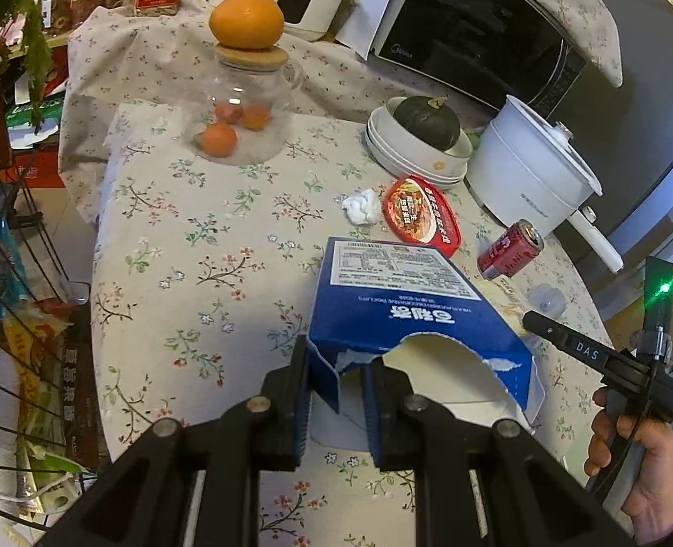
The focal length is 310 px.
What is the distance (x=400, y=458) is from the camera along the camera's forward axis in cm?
6.5

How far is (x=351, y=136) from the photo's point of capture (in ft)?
1.466

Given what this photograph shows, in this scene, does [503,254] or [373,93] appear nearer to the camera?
[503,254]

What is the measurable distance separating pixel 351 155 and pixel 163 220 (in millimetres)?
272

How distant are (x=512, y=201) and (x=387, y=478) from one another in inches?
16.73

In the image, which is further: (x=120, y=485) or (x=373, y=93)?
(x=373, y=93)

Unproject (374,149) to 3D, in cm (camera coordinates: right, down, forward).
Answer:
(5.4, -17.4, 40.8)

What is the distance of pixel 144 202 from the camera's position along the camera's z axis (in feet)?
0.827

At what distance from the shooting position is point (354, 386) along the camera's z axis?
4.13 inches

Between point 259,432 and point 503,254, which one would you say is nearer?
point 259,432

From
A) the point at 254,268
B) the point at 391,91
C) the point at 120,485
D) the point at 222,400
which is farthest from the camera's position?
the point at 391,91

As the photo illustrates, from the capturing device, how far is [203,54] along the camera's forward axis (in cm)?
36.0

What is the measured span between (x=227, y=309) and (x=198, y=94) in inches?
8.69

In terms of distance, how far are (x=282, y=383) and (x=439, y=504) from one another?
57mm

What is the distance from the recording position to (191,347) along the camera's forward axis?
204 mm

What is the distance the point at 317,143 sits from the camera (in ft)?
1.325

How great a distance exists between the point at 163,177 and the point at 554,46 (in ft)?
2.293

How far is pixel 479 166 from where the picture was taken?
1.490 ft

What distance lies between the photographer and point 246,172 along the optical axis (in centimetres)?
32.1

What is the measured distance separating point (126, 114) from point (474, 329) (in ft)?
1.525

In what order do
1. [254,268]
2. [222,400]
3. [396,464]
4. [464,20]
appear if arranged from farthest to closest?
1. [464,20]
2. [254,268]
3. [222,400]
4. [396,464]

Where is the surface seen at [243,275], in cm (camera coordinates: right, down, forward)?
(-7.9, 0.2, 25.3)

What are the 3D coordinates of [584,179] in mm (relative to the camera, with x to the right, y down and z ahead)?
(370, -138, 332)
